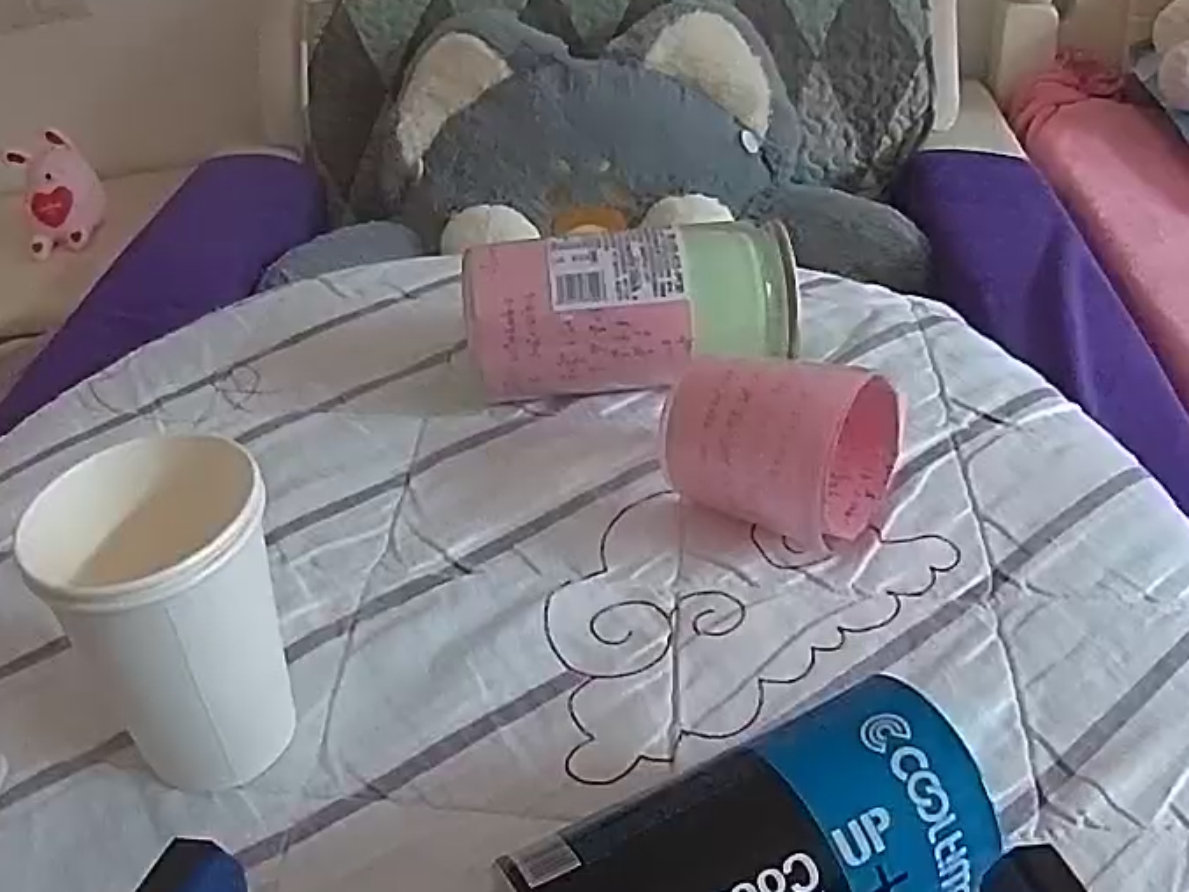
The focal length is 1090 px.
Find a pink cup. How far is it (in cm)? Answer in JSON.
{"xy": [778, 445], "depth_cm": 35.7}
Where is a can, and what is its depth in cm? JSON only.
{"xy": [836, 833], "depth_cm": 23.0}
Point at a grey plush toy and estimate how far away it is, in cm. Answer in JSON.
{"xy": [504, 136], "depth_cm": 96.3}
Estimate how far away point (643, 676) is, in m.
0.345
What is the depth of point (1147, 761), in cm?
30.1
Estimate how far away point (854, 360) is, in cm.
46.0
